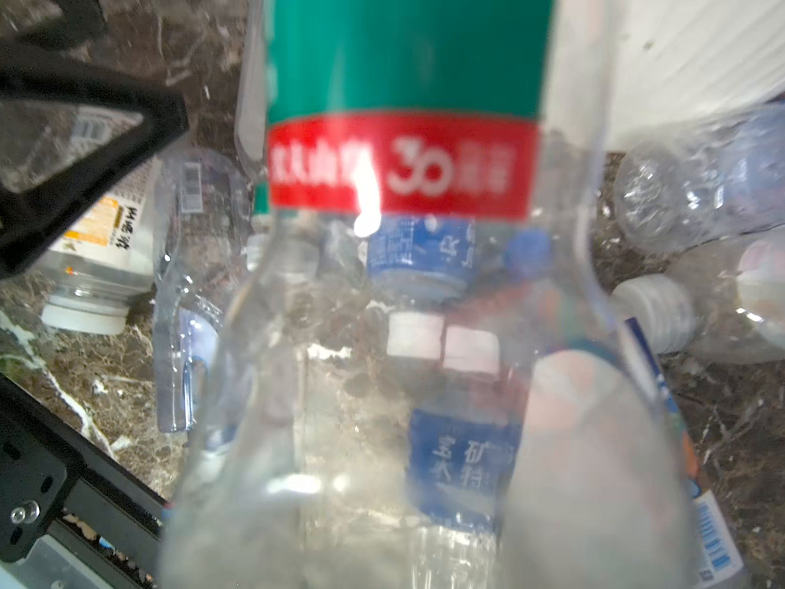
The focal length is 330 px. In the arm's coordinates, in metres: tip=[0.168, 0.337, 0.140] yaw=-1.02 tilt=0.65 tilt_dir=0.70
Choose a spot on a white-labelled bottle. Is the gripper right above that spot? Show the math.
White-labelled bottle: pixel (758, 297)
Going straight down, the gripper lands at: (411, 422)
Error right in the image ≈ 0.186 m
Error up in the image ≈ 0.065 m
Image right, in the arm's axes = (cos(yaw), sin(yaw)) = (cos(-1.02), sin(-1.02)) = (0.523, -0.852)
Image up, in the arm's axes = (-sin(yaw), cos(yaw)) = (0.852, 0.523)
Move = error right * image right + error up * image up = 0.186 * (0.523, -0.852) + 0.065 * (0.852, 0.523) = (0.153, -0.124) m
Goal = tip + move = (0.168, 0.337) + (0.153, -0.124) = (0.321, 0.213) m
Length of the move = sqrt(0.153^2 + (-0.124)^2) = 0.197 m
Lined up (within 0.02 m)? 0.197 >= 0.02, so no
